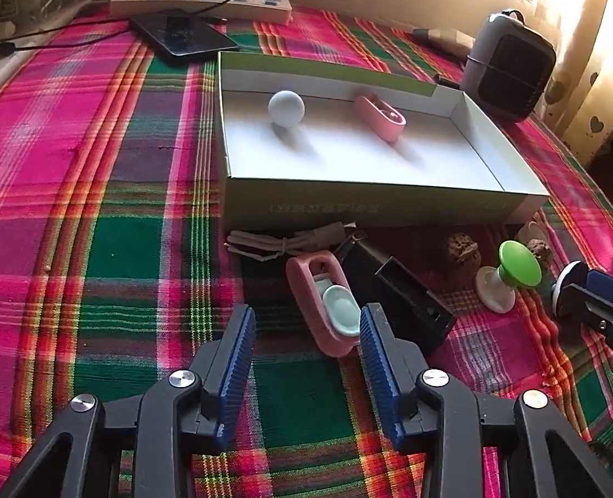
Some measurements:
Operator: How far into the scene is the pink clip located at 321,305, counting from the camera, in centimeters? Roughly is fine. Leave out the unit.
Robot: 14
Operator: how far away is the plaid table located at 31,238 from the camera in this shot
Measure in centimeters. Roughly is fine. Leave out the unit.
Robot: 13
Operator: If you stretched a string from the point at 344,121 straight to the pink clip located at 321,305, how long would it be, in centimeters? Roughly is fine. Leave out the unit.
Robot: 18
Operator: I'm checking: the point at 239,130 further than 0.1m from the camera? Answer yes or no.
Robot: Yes.
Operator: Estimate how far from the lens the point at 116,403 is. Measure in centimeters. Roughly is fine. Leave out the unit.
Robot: 7
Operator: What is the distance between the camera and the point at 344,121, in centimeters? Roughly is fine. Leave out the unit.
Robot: 26
